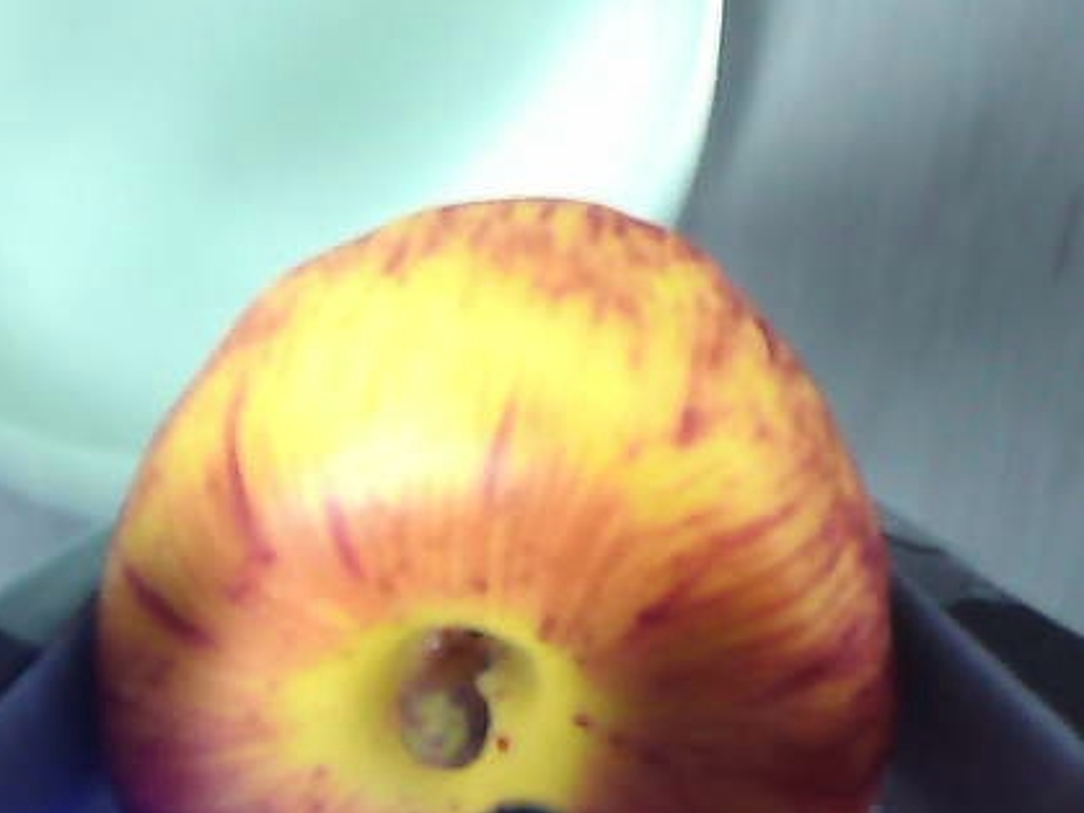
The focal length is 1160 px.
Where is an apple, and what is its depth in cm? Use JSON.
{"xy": [498, 521], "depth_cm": 8.3}
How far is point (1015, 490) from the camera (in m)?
0.236
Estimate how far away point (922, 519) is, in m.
0.237
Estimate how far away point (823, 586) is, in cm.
8.8
